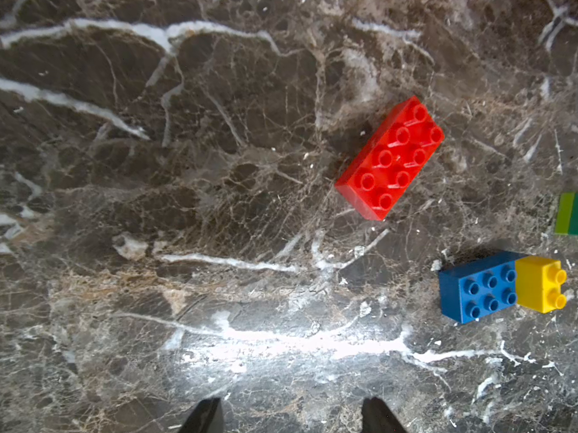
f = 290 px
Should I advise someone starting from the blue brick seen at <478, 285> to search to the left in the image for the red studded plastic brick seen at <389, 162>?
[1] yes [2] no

1

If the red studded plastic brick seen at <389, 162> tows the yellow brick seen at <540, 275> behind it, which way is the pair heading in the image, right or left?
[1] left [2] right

1

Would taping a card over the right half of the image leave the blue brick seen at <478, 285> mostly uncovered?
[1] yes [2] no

2

